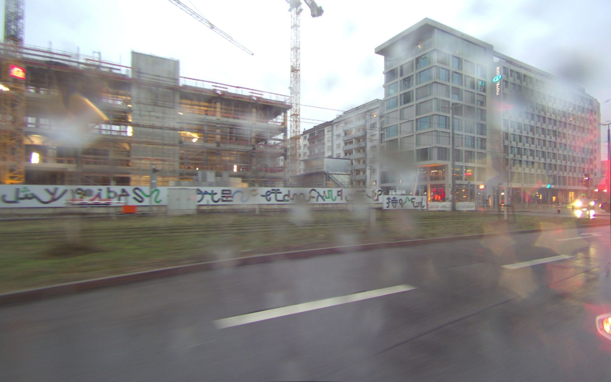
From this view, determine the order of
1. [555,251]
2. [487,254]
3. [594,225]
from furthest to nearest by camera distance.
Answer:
1. [594,225]
2. [555,251]
3. [487,254]

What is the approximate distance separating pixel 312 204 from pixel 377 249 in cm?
3350

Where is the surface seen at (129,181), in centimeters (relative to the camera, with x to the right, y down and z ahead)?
(-2243, -145, 3928)

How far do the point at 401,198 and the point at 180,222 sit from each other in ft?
120

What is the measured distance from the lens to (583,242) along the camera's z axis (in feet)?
32.8

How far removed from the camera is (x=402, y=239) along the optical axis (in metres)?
9.31

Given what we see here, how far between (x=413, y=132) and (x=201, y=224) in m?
57.9

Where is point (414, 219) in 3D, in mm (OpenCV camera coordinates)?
(6997, 1633, 20638)

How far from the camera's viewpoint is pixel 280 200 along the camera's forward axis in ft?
133

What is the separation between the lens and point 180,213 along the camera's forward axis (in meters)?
24.5

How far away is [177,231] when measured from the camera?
1352 centimetres

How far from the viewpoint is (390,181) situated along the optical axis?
76.9 meters

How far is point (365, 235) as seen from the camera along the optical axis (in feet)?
34.1

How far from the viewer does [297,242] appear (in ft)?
29.6

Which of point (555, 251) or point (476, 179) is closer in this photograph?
point (555, 251)

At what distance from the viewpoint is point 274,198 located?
40.1 meters

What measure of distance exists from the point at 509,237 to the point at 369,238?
5.23 meters

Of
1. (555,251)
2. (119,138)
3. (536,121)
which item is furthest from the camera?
(536,121)

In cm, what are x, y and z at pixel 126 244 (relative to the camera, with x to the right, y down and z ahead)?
(-553, 151, 957)

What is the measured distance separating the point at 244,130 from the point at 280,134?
7642mm

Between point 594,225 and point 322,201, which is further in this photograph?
point 322,201

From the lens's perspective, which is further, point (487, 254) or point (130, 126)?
point (130, 126)

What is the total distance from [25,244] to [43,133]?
33.8m
